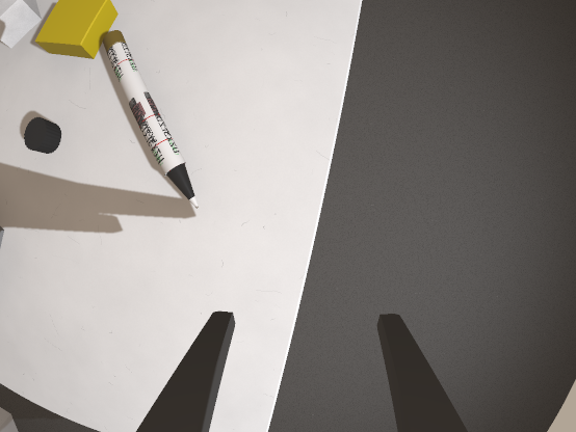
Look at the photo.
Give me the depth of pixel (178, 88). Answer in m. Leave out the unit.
0.142

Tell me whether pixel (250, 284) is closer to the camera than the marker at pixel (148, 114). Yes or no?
No.

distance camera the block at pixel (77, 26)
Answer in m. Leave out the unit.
0.105

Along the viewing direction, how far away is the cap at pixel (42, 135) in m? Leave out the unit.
0.111

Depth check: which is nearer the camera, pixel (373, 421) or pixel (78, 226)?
pixel (78, 226)

